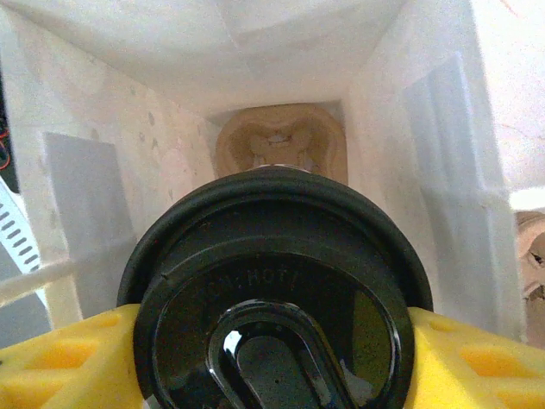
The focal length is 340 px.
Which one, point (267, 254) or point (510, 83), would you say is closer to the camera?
point (267, 254)

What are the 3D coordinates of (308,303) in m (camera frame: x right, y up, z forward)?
(0.008, -0.022, 0.074)

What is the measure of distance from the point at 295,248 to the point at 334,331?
0.02 meters

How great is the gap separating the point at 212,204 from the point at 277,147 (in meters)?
0.21

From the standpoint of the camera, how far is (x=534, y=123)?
1.082 feet

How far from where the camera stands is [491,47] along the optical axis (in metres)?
0.32

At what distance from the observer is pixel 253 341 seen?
74 millimetres

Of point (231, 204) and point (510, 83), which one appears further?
point (510, 83)

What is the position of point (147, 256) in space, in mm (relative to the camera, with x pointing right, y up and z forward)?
(-33, -14, 88)

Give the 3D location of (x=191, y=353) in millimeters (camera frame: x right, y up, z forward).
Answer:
(-18, -34, 77)

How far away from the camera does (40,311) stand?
374 mm

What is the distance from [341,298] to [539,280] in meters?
0.34

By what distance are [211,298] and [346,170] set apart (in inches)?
9.47

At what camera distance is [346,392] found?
0.08 metres

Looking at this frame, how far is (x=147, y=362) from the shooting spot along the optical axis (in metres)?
0.08

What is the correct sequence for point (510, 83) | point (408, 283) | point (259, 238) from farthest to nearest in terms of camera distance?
point (510, 83), point (408, 283), point (259, 238)

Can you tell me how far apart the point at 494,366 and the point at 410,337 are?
17 mm

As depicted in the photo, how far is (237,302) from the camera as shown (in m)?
0.07

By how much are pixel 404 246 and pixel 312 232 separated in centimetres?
2.9

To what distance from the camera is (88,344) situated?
7.0 centimetres

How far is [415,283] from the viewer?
0.09m

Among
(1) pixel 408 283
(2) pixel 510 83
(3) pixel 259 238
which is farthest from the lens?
(2) pixel 510 83
